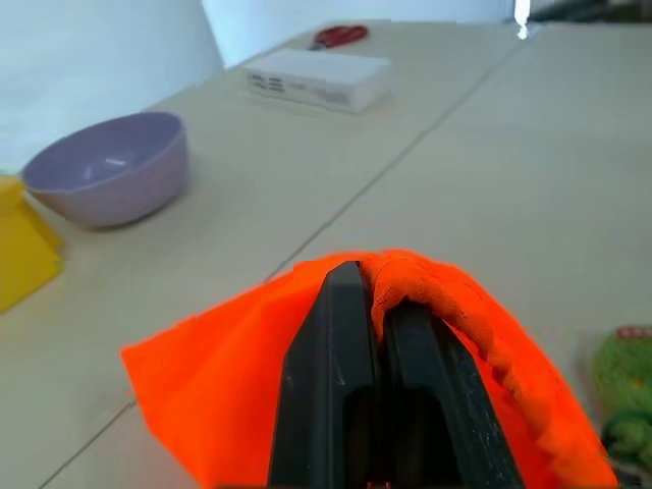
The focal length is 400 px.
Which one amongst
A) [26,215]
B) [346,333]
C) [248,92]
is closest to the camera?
[346,333]

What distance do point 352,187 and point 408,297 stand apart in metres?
0.27

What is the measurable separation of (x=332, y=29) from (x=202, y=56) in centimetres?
32.2

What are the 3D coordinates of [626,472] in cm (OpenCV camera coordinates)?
(11.0, 8.4, 14.7)

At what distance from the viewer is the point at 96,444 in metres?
0.20

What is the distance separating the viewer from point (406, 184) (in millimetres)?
326

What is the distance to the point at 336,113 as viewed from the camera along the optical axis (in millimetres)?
459

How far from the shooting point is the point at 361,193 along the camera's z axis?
32.9 centimetres

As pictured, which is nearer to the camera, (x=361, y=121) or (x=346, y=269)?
(x=346, y=269)

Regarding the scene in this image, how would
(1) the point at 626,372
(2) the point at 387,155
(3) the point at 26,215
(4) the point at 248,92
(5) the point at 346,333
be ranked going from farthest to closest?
(4) the point at 248,92
(2) the point at 387,155
(3) the point at 26,215
(1) the point at 626,372
(5) the point at 346,333

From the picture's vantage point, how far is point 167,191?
1.139 feet

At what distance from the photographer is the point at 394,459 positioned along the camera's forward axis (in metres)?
0.06

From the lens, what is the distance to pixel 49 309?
0.976 ft

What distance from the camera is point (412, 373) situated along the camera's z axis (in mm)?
60

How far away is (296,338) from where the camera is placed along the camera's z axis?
0.07 m

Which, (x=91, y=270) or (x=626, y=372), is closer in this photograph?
(x=626, y=372)

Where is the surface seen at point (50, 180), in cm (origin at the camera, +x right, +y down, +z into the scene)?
(-25.5, -6.0, 36.4)

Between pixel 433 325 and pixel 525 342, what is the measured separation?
0.02 meters

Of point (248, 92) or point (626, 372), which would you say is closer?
point (626, 372)

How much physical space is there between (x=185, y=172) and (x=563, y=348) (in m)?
0.32

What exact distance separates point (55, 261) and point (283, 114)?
0.29m

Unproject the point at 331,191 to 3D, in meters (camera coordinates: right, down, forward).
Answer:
(0.004, -0.047, 0.340)
